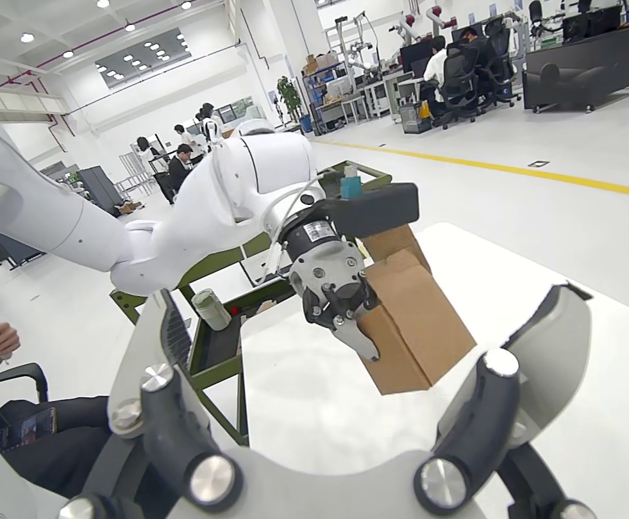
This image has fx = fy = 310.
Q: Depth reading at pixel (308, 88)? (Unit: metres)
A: 6.425 metres
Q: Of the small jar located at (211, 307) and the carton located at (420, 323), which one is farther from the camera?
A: the small jar
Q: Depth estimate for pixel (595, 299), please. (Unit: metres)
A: 0.428 metres
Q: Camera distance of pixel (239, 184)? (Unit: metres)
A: 0.346 metres
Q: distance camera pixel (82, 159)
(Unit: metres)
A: 5.953 metres
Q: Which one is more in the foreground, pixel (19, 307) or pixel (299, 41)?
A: pixel (19, 307)
